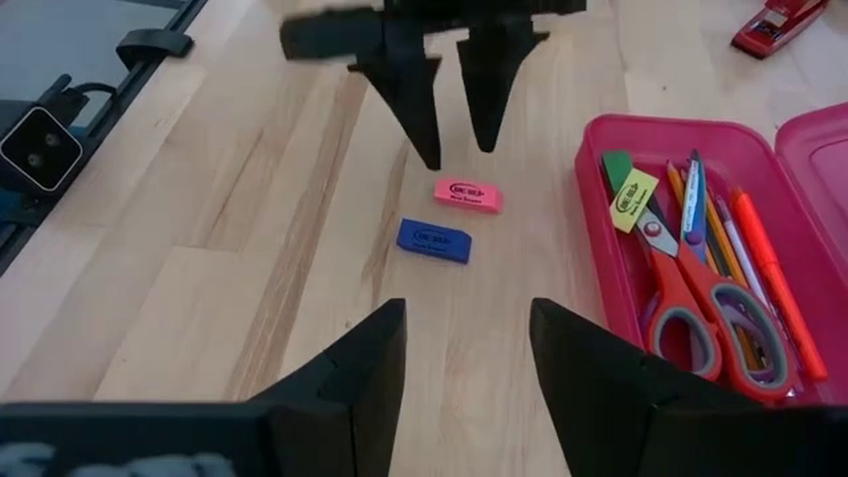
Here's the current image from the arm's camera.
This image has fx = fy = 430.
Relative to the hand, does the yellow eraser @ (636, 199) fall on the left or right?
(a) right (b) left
a
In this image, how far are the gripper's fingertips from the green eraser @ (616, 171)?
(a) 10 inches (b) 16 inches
a
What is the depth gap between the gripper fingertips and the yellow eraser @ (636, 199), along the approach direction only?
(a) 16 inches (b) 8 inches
b
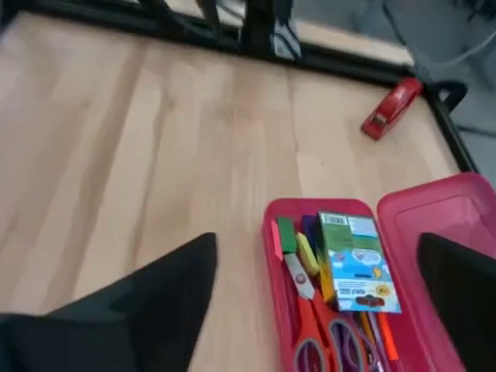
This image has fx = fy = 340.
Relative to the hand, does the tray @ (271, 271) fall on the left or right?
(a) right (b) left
b
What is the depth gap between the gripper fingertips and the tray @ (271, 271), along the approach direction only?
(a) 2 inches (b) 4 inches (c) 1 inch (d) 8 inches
d
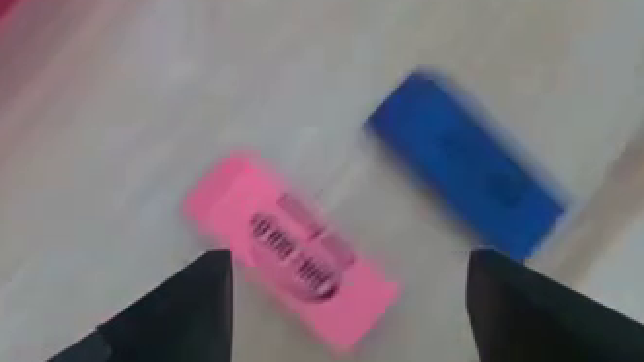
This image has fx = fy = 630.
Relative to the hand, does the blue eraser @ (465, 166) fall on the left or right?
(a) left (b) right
b
